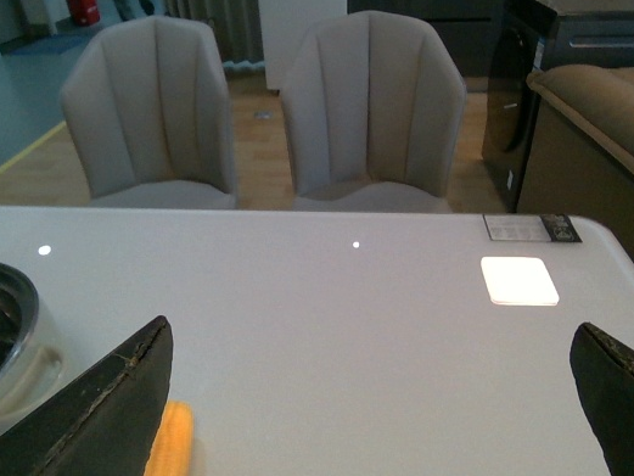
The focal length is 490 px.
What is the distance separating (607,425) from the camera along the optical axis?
3.44 inches

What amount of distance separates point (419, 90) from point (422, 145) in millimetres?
145

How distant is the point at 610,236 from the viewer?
736mm

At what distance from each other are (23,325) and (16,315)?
62mm

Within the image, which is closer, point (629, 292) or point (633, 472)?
point (633, 472)

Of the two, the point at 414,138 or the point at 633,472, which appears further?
the point at 414,138

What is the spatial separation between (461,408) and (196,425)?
0.878 ft

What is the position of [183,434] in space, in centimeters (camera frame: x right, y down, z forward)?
(-11.8, 17.3, 43.4)

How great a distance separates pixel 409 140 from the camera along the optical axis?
4.246ft

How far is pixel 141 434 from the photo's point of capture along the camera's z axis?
3.48 inches

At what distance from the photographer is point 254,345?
0.58 meters

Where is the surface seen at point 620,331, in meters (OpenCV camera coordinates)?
(0.370, 0.115, 0.579)

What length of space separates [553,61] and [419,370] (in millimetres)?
1624

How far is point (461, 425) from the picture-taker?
47.9 cm

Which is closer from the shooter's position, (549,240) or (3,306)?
(3,306)

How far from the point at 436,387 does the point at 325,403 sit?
0.394 ft

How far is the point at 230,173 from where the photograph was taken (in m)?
1.42

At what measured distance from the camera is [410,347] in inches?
22.36

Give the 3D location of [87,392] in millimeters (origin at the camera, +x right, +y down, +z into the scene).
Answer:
(-36, 24, 77)

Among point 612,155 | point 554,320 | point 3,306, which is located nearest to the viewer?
point 3,306

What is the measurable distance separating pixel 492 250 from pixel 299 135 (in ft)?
2.28

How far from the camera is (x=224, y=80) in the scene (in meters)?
1.28

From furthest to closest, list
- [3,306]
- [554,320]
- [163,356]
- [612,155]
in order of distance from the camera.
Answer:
[612,155] → [554,320] → [3,306] → [163,356]
